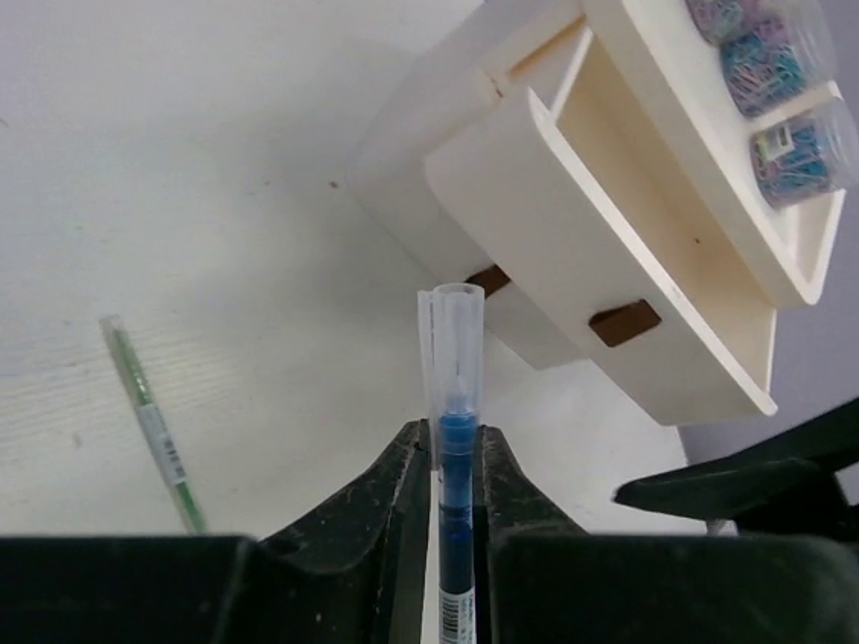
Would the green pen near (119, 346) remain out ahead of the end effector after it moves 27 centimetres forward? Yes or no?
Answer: No
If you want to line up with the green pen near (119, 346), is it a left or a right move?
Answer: Left
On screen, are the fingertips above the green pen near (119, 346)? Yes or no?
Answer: No
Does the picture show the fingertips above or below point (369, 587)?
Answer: Above
